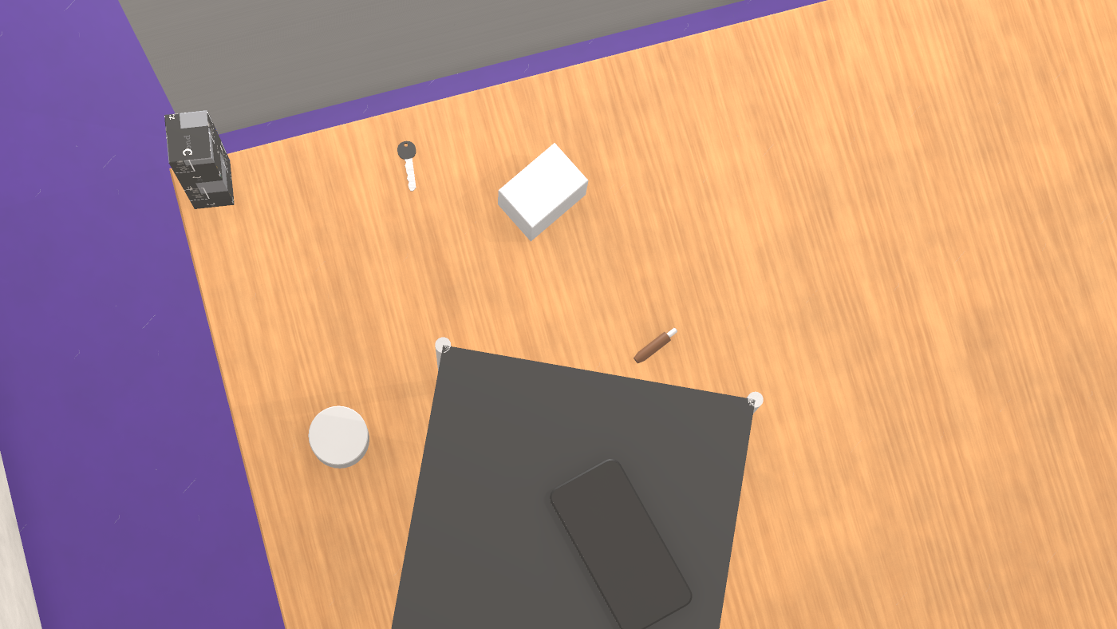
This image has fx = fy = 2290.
The range from the camera to pixel (445,119) is 7.6 ft.
The distance between the lens and the box at (199,159) is 6.9 ft.
The camera is separated from pixel (692,613) by 6.6 ft.
Relative to the camera, pixel (522,22) is deeper than the plug at (654,346) by 1.8 ft.
